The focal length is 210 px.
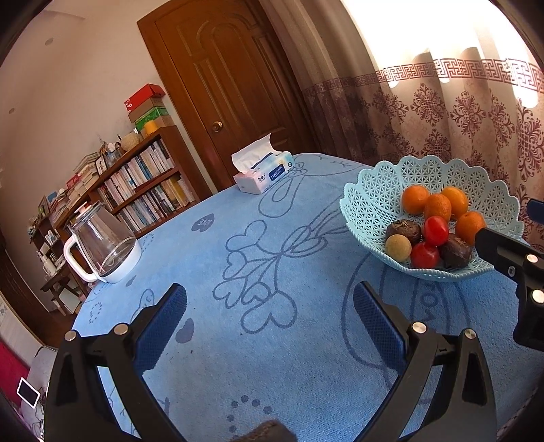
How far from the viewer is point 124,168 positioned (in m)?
1.158

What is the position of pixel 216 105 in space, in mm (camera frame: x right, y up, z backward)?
(-351, 780, -1187)

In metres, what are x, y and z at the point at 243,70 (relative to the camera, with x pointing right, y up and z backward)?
(-0.172, 0.990, -1.081)

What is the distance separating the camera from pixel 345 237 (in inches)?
9.92

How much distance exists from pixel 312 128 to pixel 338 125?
421 millimetres

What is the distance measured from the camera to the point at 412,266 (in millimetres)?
159

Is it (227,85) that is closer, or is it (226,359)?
(226,359)

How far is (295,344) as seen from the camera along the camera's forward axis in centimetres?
16.5

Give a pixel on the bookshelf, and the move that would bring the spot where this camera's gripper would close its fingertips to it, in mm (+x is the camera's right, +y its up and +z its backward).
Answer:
(142,183), offset (-872, 314, -1092)

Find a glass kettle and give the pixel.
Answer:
[101, 248]

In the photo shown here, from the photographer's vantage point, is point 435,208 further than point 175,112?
No

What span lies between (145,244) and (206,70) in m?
1.199

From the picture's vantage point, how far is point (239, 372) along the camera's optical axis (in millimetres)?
158

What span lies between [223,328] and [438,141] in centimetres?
80.3

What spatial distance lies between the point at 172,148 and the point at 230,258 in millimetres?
1092

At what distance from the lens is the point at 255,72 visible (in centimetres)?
109.5

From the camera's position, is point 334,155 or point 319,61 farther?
point 334,155

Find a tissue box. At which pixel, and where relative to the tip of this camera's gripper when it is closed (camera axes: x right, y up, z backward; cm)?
(264,173), offset (-1.4, 14.7, -32.8)

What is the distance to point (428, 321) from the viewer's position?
12.1 centimetres

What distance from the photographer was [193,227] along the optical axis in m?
0.471
